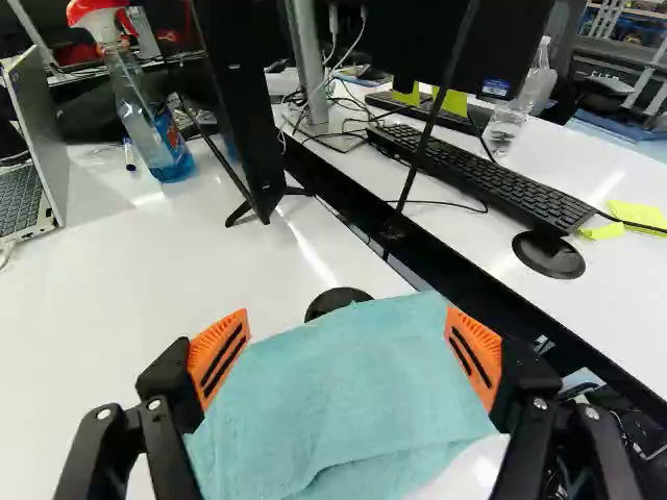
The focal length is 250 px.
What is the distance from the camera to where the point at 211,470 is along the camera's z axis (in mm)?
177

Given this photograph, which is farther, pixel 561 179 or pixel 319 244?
pixel 561 179

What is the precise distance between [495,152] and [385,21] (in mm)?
320

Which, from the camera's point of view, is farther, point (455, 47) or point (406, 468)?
point (455, 47)

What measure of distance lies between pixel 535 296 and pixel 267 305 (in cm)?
32.0

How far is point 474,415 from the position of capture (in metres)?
0.203

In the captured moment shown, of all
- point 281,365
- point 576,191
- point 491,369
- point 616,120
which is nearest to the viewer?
point 491,369

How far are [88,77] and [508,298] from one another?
81.50 inches

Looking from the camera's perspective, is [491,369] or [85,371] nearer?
[491,369]

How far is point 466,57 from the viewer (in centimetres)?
36.2

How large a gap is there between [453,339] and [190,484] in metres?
0.154

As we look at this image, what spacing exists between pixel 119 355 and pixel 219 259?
0.147m

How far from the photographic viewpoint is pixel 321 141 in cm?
57.4

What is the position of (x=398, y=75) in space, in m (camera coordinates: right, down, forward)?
(0.103, -0.342, 0.460)

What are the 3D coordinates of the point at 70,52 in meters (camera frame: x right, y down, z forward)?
(-1.471, -1.119, 1.253)

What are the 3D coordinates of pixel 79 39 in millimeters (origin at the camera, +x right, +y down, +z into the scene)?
(-1344, -1127, 1184)

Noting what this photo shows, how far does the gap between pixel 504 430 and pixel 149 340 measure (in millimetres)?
322

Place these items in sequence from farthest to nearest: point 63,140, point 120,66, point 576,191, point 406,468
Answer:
point 63,140, point 576,191, point 120,66, point 406,468

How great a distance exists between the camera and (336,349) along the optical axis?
23.5cm

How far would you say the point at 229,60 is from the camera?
0.210m

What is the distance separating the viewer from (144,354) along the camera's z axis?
0.255 m

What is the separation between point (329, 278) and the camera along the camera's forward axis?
323 millimetres

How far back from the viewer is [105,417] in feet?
0.322
